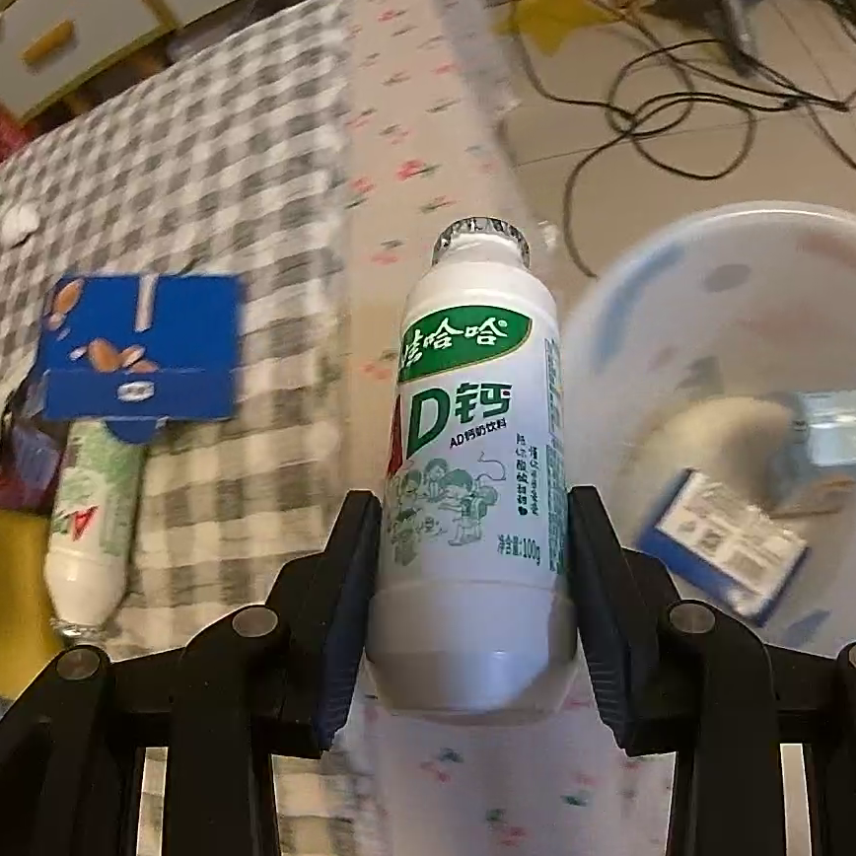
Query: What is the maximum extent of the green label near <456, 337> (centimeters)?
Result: 2.8 centimeters
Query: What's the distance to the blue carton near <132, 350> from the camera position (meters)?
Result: 0.231 meters
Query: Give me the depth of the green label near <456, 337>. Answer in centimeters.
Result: 12.1 centimeters
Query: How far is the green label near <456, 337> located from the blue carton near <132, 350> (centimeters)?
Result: 18.0 centimeters
